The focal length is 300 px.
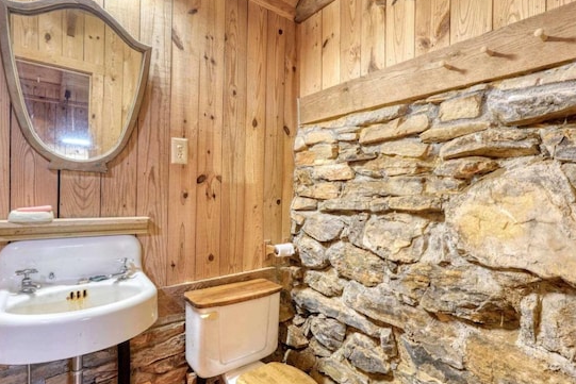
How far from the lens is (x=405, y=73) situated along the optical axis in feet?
4.00

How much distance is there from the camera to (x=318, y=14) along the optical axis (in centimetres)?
162

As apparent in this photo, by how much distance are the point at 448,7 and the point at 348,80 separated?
18.0 inches

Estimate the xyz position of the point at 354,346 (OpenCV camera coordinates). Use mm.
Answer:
(295, 701, 1362)

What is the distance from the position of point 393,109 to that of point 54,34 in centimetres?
134

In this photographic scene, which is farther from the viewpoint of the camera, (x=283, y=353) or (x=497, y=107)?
(x=283, y=353)

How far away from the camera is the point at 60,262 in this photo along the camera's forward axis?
1058mm

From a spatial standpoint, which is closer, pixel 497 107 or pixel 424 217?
pixel 497 107

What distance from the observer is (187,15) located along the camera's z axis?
4.42 ft

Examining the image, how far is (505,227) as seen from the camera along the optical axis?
950 mm

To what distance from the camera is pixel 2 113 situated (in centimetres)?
97

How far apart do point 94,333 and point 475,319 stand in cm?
117

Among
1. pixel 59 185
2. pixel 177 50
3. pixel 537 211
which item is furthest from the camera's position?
pixel 177 50

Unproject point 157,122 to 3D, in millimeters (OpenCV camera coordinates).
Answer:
(-581, -305, 1277)

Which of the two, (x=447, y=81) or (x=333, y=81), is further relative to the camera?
(x=333, y=81)

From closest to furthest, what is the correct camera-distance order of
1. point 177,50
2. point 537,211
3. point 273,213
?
point 537,211, point 177,50, point 273,213

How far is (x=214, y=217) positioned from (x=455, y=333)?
1.08 m

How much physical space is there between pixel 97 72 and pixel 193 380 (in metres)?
1.41

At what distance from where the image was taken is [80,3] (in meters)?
1.08

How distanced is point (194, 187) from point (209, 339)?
0.68 m

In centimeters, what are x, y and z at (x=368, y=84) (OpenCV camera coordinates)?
(35, -48, 134)

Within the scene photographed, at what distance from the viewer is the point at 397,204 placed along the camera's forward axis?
121cm

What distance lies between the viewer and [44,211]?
99 centimetres
